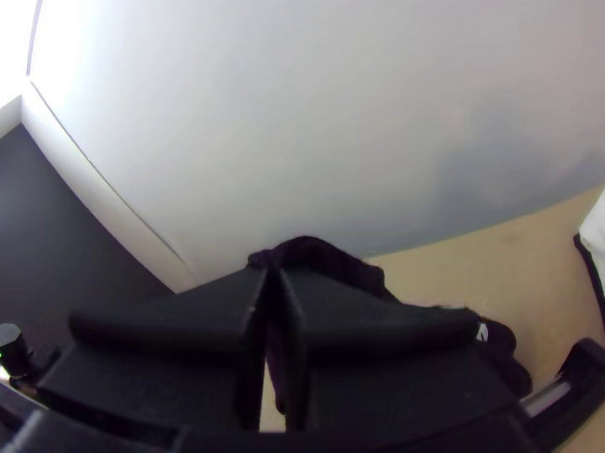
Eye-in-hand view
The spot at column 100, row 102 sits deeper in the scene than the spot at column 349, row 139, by 15.5 cm.
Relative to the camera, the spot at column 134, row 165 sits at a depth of 87.6 cm.
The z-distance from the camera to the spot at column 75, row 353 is 3.4 cm.
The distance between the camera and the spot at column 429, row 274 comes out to 46.2 cm.
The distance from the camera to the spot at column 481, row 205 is 54.4 cm.
